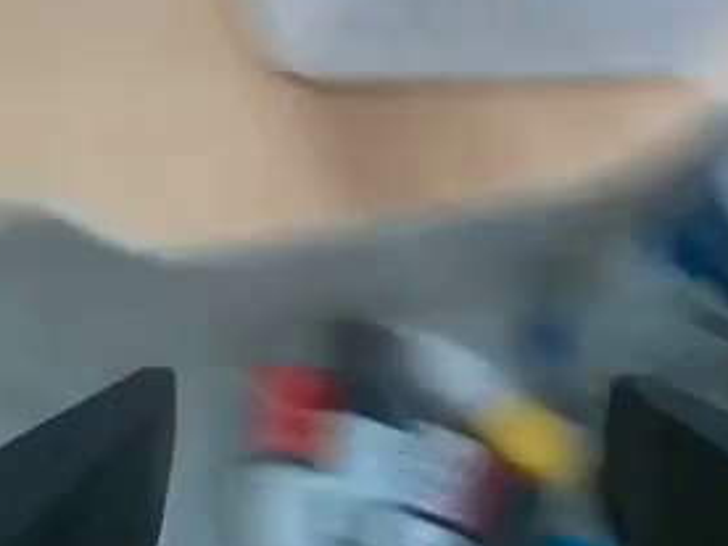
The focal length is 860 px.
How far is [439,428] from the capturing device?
0.653 ft

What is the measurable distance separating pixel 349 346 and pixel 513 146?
0.359 ft

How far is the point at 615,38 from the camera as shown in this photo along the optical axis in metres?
0.28

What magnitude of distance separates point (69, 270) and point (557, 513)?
0.419 feet

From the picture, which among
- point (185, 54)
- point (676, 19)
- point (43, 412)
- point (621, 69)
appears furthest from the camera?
point (621, 69)

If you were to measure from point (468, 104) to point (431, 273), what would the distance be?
9.2cm

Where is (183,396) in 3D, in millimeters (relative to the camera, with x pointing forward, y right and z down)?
(195, -41, 28)

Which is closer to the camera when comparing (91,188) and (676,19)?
(91,188)

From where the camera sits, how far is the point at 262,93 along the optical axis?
24.7cm

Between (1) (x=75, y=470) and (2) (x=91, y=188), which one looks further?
(2) (x=91, y=188)

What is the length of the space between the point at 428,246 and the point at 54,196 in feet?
0.31

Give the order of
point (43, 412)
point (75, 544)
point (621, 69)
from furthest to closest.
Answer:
point (621, 69), point (43, 412), point (75, 544)

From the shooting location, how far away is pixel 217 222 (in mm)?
222

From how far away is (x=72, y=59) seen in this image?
0.750 ft

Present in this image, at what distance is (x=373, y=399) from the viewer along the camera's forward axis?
192 millimetres

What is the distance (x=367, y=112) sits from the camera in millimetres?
259

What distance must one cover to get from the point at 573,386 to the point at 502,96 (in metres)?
0.11

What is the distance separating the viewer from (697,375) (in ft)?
0.60

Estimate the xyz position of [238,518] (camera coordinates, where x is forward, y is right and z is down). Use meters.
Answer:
(0.188, -0.028, 0.054)

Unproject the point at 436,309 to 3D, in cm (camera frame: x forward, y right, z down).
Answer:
(22.3, 1.9, 0.9)

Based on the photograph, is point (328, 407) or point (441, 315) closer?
point (328, 407)

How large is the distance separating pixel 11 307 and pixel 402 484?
3.80 inches

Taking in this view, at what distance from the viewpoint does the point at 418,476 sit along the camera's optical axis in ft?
0.62
